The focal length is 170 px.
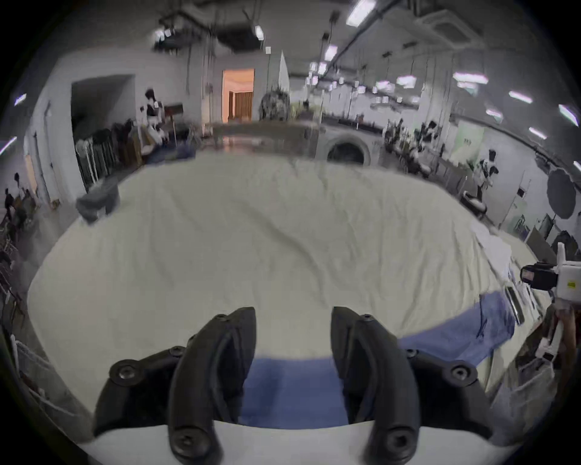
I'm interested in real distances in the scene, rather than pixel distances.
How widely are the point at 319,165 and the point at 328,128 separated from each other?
0.697 meters

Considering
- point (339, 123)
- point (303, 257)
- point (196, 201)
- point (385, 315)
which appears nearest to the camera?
point (385, 315)

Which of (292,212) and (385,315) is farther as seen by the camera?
(292,212)

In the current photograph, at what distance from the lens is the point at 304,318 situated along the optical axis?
241mm

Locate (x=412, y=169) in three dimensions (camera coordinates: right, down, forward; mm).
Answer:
(2970, -1534, 3346)

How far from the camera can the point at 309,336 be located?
219mm

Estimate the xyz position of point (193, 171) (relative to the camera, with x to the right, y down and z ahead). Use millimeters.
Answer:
(-401, -255, 613)

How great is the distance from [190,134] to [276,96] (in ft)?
12.315

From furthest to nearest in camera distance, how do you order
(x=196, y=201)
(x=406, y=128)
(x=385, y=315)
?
(x=406, y=128) > (x=196, y=201) > (x=385, y=315)

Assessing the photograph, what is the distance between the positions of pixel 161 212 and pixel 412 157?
4936mm

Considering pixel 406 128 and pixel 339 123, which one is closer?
pixel 339 123

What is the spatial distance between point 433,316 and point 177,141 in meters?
5.764

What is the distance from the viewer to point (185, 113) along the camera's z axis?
4008 mm

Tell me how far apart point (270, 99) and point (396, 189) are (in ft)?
3.806

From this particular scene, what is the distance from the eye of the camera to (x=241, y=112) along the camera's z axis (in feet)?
16.770

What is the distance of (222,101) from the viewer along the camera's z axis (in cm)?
459.6

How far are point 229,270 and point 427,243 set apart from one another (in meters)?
0.530

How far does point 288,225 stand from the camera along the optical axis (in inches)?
15.80

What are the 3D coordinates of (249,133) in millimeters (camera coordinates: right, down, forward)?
(-319, -762, 1160)

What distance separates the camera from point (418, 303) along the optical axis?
0.861 feet

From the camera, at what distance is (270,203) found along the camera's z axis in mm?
466

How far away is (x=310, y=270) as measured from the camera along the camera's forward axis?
0.309 meters

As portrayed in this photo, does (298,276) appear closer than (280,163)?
Yes
